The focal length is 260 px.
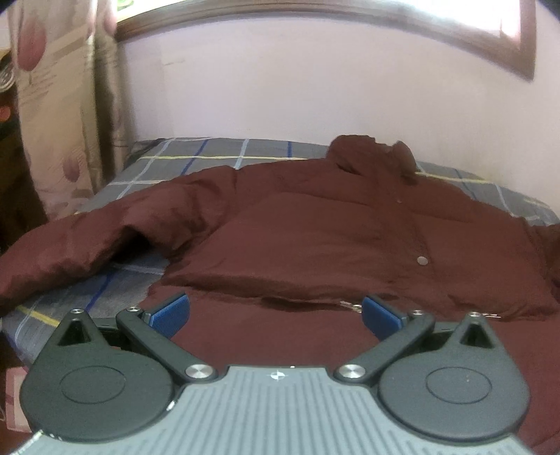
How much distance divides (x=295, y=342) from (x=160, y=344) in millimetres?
130

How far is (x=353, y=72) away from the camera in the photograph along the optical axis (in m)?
0.470

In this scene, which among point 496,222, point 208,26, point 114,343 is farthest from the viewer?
point 208,26

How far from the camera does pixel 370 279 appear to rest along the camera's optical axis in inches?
9.60

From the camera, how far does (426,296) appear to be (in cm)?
22.5

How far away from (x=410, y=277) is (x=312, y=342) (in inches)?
5.53

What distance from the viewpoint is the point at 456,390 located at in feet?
0.149

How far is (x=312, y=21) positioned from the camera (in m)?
0.399

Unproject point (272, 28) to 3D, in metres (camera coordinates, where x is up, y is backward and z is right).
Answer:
(0.446, -0.422, -0.018)

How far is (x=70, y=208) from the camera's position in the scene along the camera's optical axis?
52.7 centimetres

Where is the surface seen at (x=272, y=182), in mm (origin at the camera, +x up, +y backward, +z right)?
(84, -389, -12)

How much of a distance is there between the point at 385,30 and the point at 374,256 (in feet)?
1.598

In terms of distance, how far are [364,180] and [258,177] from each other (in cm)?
17.2

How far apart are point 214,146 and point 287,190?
306 mm

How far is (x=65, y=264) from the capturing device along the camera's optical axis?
0.215m

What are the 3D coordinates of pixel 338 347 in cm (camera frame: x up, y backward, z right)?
(-8.1, -18.1, 4.3)

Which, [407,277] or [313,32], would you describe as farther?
[313,32]

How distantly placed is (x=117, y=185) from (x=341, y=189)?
0.438 meters

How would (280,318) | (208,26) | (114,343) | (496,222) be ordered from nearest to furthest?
(114,343), (280,318), (496,222), (208,26)

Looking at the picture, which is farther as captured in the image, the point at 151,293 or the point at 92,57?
the point at 92,57

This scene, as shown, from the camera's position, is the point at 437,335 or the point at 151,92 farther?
the point at 151,92

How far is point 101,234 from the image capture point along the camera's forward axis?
0.807 ft

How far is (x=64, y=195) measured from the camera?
504 mm
